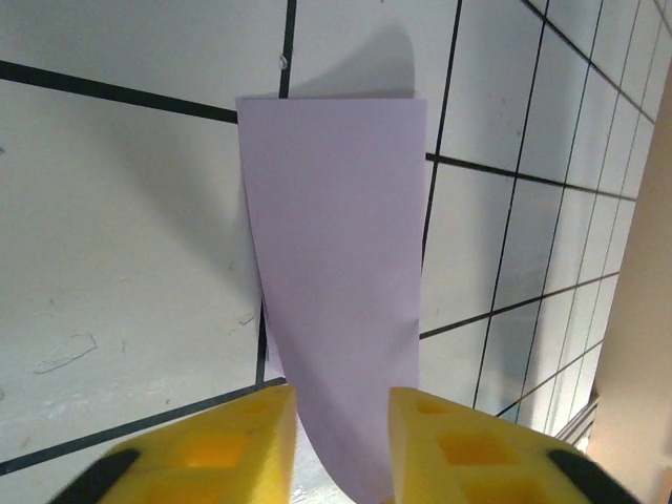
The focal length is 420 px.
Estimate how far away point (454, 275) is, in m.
0.253
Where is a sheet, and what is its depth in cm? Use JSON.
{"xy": [336, 240], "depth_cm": 17.7}
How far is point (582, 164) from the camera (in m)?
0.375
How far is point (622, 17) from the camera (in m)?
0.367
